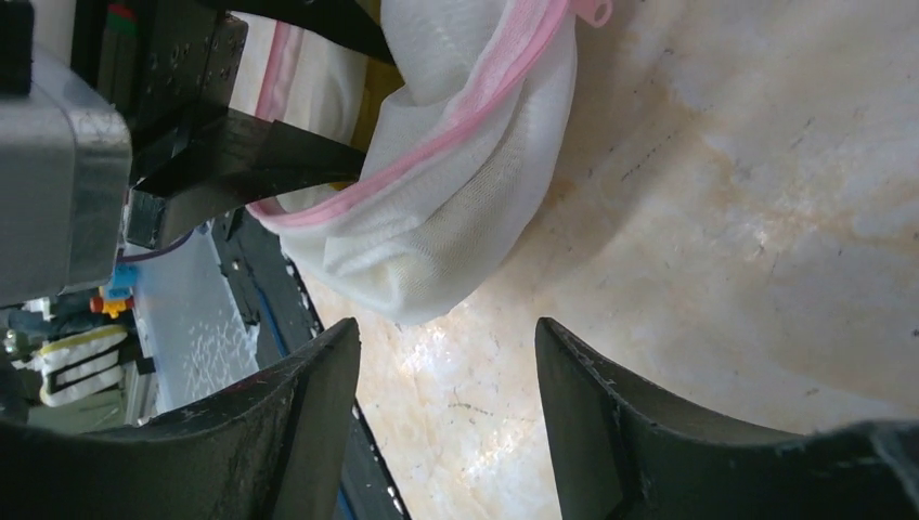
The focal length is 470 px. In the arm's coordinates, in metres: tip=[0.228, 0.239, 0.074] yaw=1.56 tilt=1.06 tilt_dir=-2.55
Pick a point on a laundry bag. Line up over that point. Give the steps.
Laundry bag: at (403, 238)
Where the gripper would land: (558, 306)
Gap right in the image ≈ -0.003 m
Gap up in the image ≈ 0.029 m
Image right, in the arm's axes = (cos(yaw), sin(yaw)) = (cos(1.56), sin(1.56)) = (0.011, 1.000)
Image up, in the arm's axes = (-sin(yaw), cos(yaw)) = (-1.000, 0.011)
Move = gap right × image right + gap up × image up = -0.003 × (0.011, 1.000) + 0.029 × (-1.000, 0.011) = (-0.029, -0.003) m
Target = tip + move = (0.228, 0.239) + (-0.029, -0.003) = (0.199, 0.236) m
Length of the move = √((-0.029)² + (-0.003)²) = 0.029 m
Already lined up (within 0.02 m)? 0.029 ≥ 0.02, so no
